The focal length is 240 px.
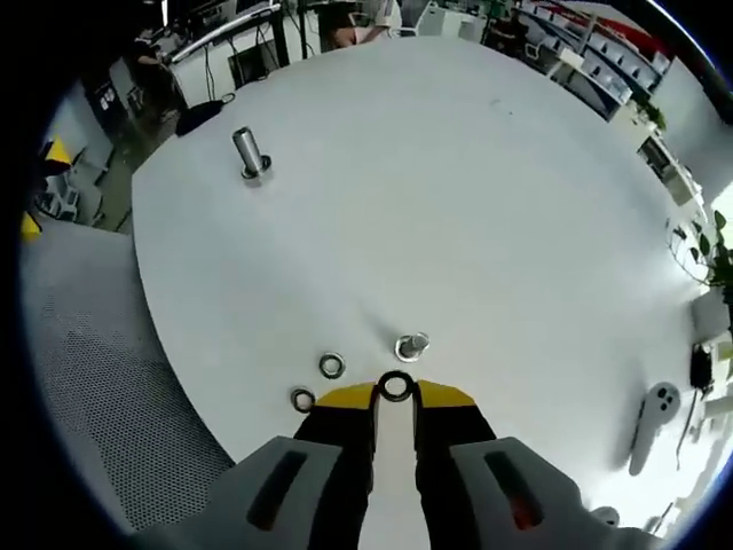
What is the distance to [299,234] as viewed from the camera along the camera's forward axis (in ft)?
0.677

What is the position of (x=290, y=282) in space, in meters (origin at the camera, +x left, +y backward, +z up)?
(0.076, -0.190, -0.006)

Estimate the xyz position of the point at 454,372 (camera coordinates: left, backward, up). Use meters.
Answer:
(-0.054, -0.169, -0.074)

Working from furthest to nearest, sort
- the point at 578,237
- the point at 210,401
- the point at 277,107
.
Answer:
the point at 277,107
the point at 578,237
the point at 210,401

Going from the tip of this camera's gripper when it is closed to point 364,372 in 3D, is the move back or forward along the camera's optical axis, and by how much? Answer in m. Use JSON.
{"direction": "forward", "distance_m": 0.039}

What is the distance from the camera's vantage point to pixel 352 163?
0.241 m

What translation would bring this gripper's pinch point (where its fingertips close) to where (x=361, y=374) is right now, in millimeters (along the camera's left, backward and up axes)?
(27, -39, -17)

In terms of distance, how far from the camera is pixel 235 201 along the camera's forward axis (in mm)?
220

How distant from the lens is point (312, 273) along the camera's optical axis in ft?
0.634

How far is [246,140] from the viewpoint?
17.5 cm

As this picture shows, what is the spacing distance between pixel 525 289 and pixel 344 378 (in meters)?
0.174

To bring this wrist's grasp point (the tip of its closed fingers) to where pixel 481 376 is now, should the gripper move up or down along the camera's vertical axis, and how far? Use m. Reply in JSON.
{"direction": "down", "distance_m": 0.024}

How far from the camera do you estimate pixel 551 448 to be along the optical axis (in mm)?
140

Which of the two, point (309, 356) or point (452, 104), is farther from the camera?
point (452, 104)

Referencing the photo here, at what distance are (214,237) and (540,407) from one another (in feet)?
1.147

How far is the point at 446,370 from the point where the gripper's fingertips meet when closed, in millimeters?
58

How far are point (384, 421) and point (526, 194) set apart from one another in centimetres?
27.7

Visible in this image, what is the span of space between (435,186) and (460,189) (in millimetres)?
27

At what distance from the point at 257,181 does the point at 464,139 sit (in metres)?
0.260

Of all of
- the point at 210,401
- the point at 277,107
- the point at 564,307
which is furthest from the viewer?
the point at 277,107

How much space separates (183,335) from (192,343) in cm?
1.6

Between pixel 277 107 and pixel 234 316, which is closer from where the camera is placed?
pixel 234 316

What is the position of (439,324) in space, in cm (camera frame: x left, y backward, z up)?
(-4.3, -18.2, -3.8)

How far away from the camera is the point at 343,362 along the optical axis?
16.8 centimetres

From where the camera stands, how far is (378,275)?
0.195 metres

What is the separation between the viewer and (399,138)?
260 millimetres

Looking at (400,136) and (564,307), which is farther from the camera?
(400,136)
